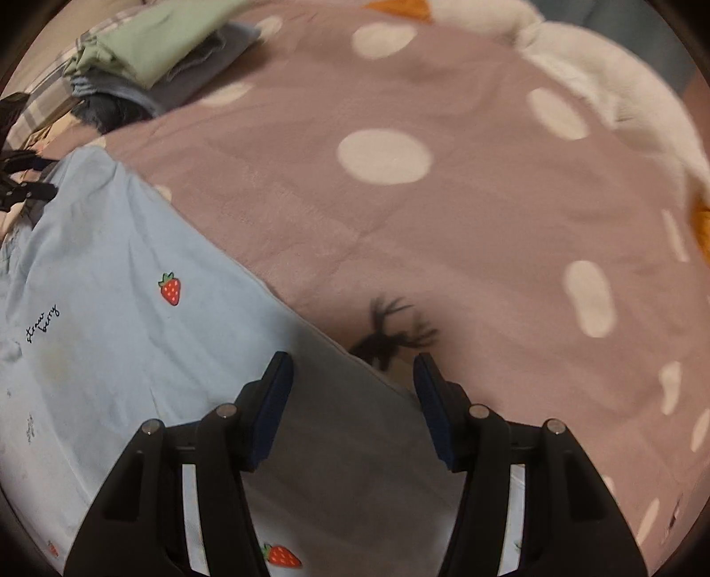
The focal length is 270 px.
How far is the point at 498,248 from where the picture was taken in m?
0.147

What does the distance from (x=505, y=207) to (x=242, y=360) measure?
0.604 feet

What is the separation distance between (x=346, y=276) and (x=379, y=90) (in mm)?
179

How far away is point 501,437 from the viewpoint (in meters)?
0.062

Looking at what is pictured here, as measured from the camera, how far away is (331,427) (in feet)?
0.354

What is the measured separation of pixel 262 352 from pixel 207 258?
63 mm

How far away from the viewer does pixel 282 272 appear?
134 mm

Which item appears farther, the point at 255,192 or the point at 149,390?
the point at 255,192

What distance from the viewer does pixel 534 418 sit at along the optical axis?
110 mm

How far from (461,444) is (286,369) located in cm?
7.3

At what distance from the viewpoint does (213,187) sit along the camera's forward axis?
0.153 meters

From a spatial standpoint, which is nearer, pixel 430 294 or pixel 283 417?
pixel 283 417

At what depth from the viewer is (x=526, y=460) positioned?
0.061 m

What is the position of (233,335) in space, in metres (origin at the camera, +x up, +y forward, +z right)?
(-0.022, 0.120, -0.060)

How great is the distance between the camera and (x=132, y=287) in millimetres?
123

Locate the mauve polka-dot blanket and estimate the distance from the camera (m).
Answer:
[444,231], 0.150 m

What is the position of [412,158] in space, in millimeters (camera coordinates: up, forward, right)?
(92, 172, 40)

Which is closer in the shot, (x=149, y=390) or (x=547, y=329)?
(x=149, y=390)
